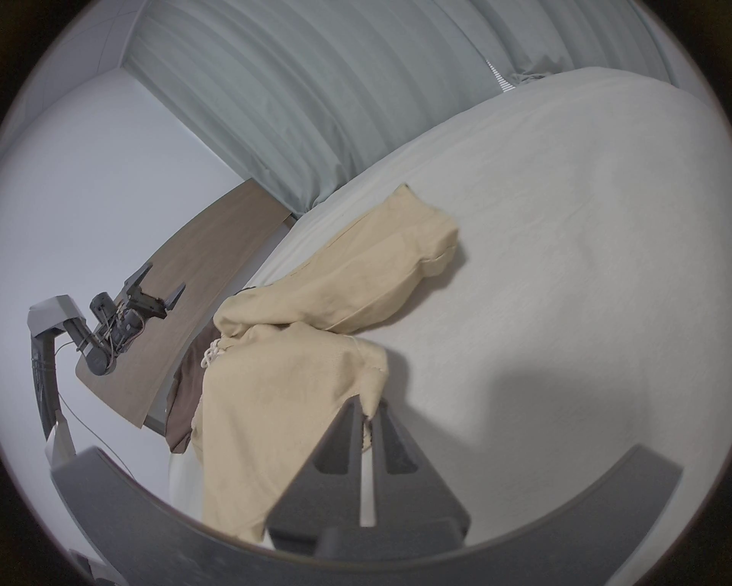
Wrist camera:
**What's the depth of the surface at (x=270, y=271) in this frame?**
648 mm from the camera.

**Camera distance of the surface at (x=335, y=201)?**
758 mm, roughly.

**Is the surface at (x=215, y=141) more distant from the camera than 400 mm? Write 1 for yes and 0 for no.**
1

